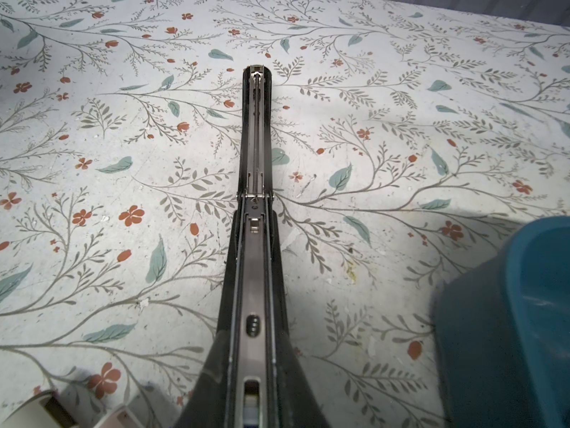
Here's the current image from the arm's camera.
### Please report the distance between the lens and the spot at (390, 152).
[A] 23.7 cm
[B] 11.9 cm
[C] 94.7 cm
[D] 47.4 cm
[A]

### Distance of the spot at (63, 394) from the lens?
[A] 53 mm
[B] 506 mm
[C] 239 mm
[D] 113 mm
[D]

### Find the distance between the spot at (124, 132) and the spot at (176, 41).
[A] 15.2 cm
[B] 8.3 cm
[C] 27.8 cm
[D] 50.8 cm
[A]

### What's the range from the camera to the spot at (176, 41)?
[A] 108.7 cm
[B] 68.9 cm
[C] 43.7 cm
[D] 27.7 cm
[D]

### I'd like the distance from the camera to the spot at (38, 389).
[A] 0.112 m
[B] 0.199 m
[A]

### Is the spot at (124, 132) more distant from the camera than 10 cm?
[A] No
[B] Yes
[B]

